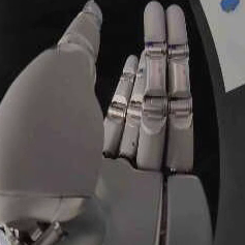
1. What's the depth to pixel (21, 13)? A rough figure will do. Write numbers in words.
sixty-seven centimetres
2. Distance of pixel (9, 6) from the lens? A rough figure will do. Write numbers in words.
sixty-seven centimetres
3. How far is pixel (5, 38) from me, looking through this camera? A rough figure will do. Write numbers in words.
sixty-eight centimetres
4. Tell me how far into the scene pixel (3, 41) sits, measured from the camera. A rough figure will do. Write numbers in words.
sixty-eight centimetres
5. Please tell me the depth of pixel (29, 43) as seen from the camera. A rough figure will do. Write numbers in words.
sixty-six centimetres
6. At what distance from the camera does pixel (64, 27) appear? A rough figure will do. Write numbers in words.
sixty-four centimetres
7. What distance separates pixel (0, 91) from the camera? A rough figure will do. Write numbers in words.
sixty-eight centimetres
